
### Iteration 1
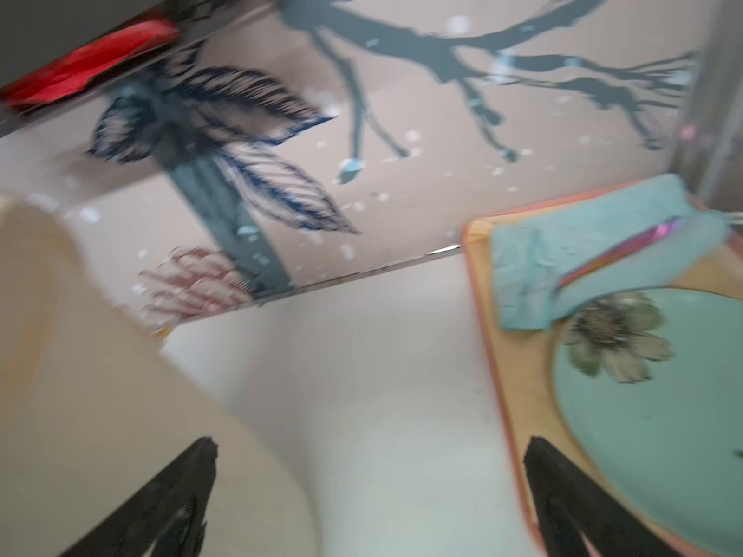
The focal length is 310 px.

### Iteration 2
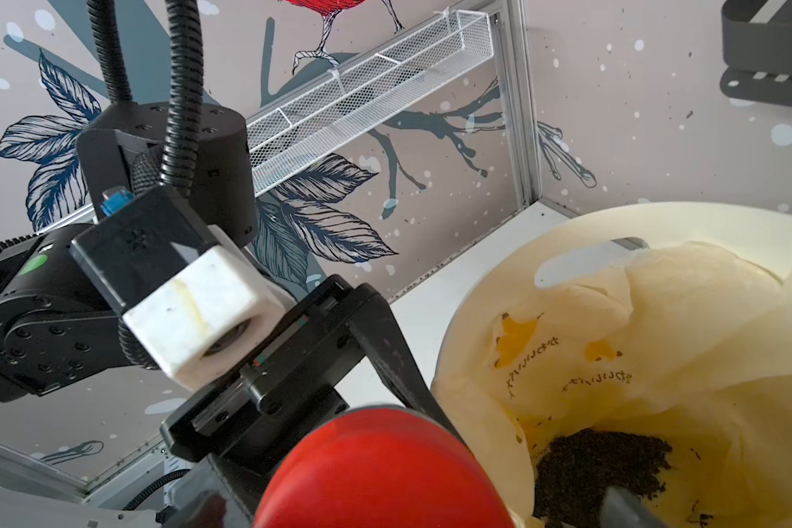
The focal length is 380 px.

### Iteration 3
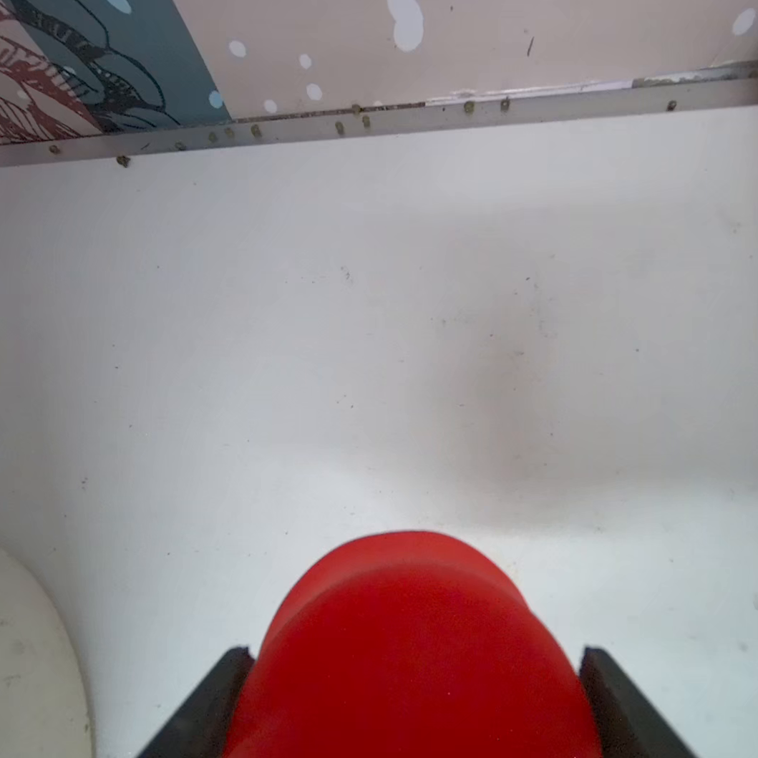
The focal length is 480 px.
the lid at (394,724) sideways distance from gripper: 3 millimetres to the left
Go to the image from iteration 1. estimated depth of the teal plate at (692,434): 232 millimetres
